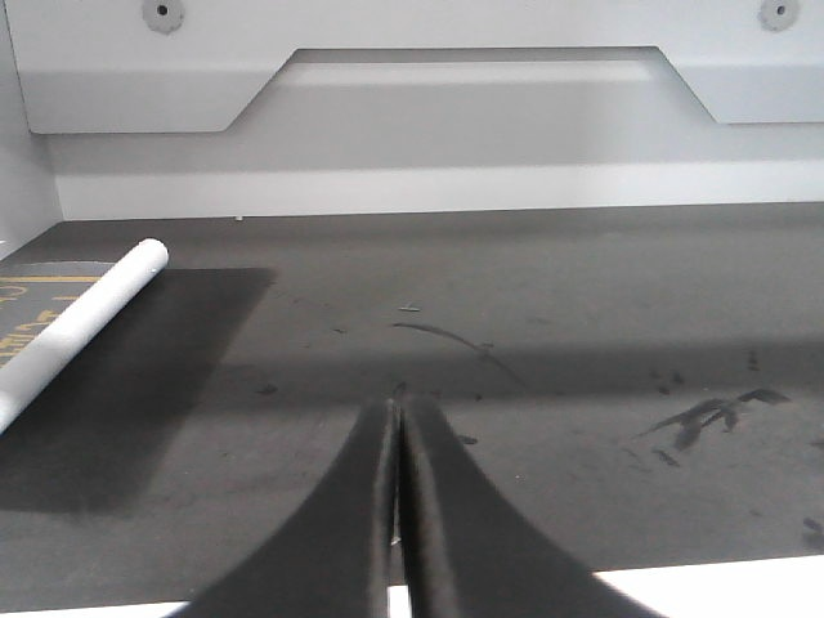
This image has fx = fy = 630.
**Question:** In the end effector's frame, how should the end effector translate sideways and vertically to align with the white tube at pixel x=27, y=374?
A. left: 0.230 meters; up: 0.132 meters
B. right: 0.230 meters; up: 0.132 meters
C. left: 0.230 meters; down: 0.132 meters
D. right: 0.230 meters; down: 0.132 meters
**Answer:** C. left: 0.230 meters; down: 0.132 meters

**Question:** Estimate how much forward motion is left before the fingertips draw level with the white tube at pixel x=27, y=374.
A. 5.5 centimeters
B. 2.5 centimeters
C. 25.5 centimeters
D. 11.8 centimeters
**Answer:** C. 25.5 centimeters

